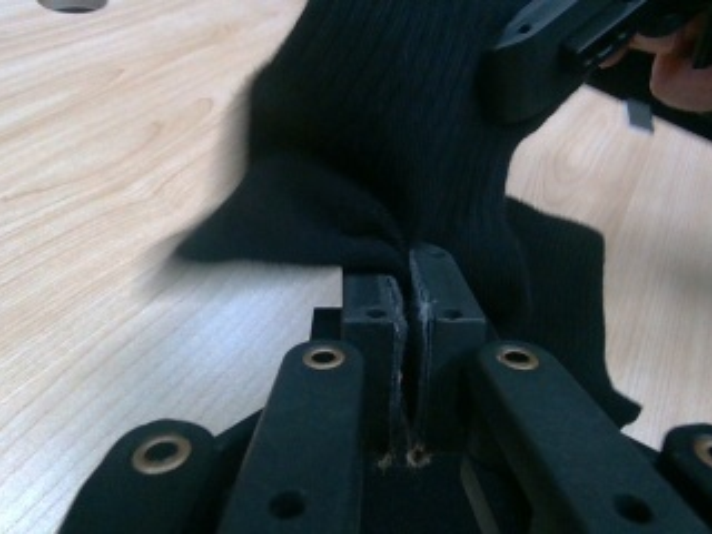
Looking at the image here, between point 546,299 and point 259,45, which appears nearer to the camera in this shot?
point 546,299

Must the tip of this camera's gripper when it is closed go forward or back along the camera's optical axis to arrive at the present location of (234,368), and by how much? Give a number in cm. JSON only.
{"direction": "forward", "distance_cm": 8.9}

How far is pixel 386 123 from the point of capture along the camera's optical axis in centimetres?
11.6

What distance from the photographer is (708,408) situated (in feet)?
0.78

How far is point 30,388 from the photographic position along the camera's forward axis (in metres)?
0.18

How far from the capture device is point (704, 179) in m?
0.38

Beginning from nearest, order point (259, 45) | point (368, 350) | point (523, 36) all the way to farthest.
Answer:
point (368, 350), point (523, 36), point (259, 45)

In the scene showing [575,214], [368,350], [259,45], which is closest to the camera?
[368,350]

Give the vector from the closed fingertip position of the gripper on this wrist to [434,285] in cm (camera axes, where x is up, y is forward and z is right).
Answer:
(0.4, -2.4, 0.7)

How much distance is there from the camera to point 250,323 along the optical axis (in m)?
0.22

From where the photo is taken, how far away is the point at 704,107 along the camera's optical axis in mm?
177

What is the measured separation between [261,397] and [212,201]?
11.8 centimetres

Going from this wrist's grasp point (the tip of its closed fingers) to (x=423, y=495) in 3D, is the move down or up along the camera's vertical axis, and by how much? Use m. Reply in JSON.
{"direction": "down", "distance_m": 0.079}

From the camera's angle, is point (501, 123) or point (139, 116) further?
point (139, 116)

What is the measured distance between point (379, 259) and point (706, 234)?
331 millimetres

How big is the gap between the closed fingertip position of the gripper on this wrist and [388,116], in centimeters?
4.4

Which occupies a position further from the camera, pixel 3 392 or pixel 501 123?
pixel 3 392

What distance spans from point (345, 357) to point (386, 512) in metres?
0.13

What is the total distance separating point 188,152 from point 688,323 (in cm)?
30.5

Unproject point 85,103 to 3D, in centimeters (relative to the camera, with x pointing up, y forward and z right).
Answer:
(10.2, 29.6, -16.9)

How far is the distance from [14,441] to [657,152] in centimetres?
45.8

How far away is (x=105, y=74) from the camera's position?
31.9 cm

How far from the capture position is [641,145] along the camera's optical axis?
39.7cm

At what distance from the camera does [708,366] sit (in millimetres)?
257

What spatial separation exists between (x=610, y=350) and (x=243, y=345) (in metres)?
0.18

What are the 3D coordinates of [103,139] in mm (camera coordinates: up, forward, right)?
(75, 279, -148)

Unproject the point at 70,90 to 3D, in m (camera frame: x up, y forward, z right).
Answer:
(0.112, 0.301, -0.182)
